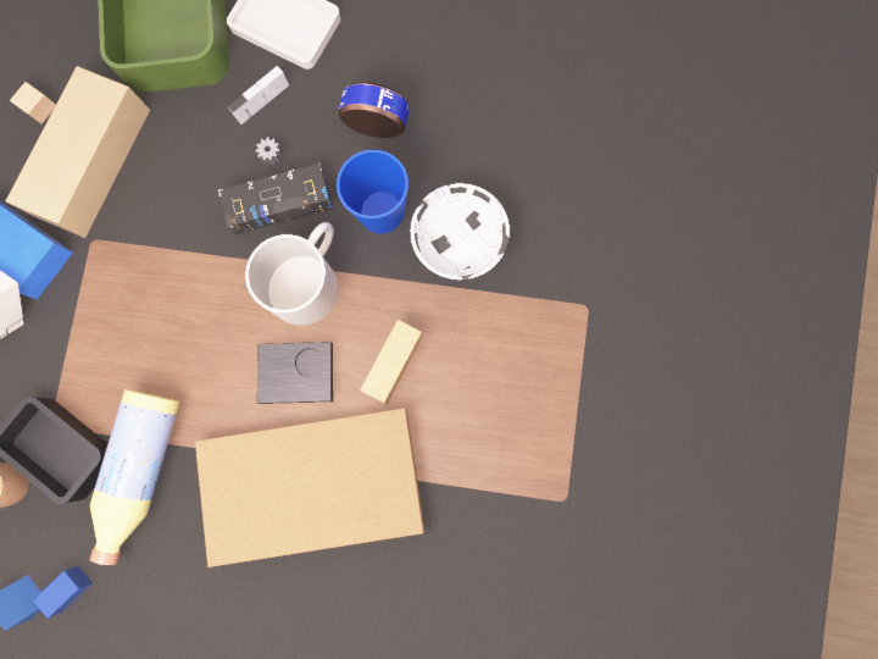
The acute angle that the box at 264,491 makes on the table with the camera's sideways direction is 9 degrees.
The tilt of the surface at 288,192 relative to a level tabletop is 0 degrees.
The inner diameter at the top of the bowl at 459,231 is 11 centimetres.
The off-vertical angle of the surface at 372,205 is 89 degrees.
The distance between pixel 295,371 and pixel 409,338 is 15 centimetres.
